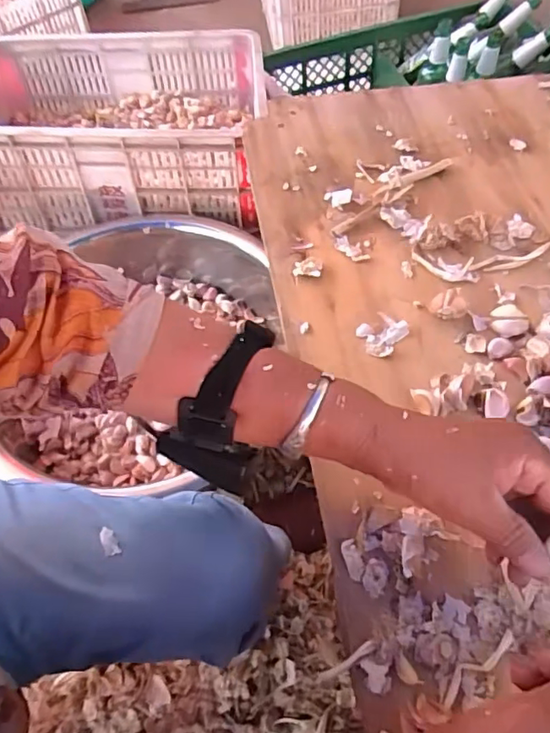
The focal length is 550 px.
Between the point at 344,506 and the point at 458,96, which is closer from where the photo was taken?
the point at 344,506

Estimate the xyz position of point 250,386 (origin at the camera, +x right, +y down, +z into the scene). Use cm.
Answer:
(-1.3, 1.2, 32.4)

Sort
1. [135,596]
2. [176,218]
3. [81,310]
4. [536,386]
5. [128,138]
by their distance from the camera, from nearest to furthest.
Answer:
[81,310] < [135,596] < [536,386] < [128,138] < [176,218]

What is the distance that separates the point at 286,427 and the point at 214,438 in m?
0.05

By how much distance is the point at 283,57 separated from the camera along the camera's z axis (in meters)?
1.15

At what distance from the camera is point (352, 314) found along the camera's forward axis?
0.48 meters

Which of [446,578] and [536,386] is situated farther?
[536,386]

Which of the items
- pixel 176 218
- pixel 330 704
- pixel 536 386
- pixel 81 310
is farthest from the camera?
pixel 176 218

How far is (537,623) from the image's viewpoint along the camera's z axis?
0.34 metres

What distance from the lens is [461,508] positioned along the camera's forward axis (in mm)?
300

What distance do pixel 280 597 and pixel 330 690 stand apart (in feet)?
0.40

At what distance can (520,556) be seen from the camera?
30.0cm

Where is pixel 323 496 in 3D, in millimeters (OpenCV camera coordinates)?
(37, 97, 400)

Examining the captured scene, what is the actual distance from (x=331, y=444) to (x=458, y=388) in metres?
0.16

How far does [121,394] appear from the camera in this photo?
13.28 inches

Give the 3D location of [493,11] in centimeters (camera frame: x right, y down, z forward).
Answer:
(47.2, -75.7, 116.2)

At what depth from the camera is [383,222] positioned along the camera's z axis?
54.3cm

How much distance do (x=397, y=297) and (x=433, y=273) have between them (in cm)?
4.9

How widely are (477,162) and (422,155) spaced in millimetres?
62

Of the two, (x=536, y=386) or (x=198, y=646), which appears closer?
(x=198, y=646)

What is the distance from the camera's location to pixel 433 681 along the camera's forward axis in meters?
0.33

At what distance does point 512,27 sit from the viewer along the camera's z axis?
112.8cm

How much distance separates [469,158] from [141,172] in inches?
21.12
